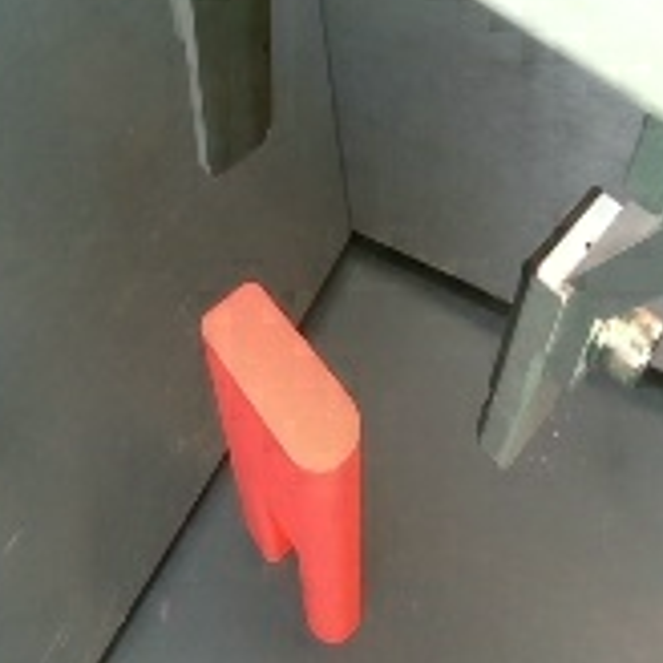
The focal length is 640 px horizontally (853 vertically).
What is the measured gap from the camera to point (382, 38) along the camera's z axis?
0.35 meters

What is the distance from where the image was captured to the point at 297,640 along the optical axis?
25.5cm

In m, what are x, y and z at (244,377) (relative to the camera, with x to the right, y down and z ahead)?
(-0.027, 0.011, 0.195)

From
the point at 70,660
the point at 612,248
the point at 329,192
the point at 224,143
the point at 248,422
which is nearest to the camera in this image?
the point at 612,248

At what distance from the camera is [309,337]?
33.6 centimetres

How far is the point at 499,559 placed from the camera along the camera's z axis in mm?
269

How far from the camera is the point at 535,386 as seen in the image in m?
0.12

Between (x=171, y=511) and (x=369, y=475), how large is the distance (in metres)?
0.09

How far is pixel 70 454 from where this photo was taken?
24.9 centimetres

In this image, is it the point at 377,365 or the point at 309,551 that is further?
the point at 377,365

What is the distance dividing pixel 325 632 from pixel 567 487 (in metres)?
0.12

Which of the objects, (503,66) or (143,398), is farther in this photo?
(503,66)

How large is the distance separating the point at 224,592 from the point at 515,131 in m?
0.22

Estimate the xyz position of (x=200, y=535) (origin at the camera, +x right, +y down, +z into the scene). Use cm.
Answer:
(-5.9, 6.9, 28.0)

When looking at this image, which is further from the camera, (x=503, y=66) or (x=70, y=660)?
(x=503, y=66)

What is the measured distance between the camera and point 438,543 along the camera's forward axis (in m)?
0.27

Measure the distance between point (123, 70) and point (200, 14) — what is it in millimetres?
159

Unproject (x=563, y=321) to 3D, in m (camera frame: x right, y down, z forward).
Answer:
(0.038, -0.001, 0.106)

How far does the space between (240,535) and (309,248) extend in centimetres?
12.0

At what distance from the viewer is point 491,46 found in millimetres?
332

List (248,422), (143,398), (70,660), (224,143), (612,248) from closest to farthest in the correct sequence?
(612,248) < (224,143) < (248,422) < (70,660) < (143,398)

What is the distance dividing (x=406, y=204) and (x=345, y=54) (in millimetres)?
72

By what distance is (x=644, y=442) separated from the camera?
29.5 centimetres
